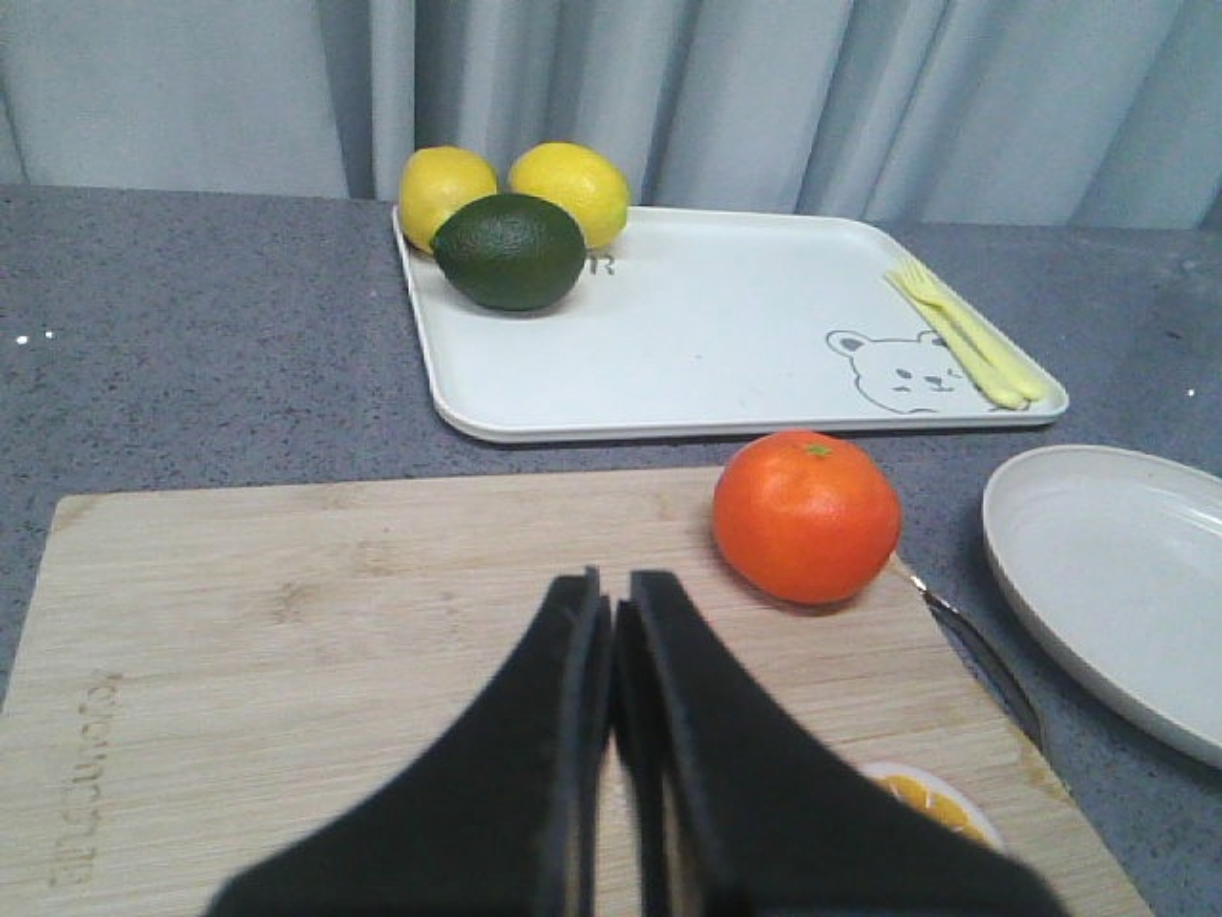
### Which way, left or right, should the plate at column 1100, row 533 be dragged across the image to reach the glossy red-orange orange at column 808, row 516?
left

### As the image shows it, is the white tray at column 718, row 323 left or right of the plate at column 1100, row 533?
left

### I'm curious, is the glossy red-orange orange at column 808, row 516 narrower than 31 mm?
no

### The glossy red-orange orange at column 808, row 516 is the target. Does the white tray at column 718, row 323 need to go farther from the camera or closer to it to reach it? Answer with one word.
closer

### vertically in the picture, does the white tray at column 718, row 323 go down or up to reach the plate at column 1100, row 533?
down

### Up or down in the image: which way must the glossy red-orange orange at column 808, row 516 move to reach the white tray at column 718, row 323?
up

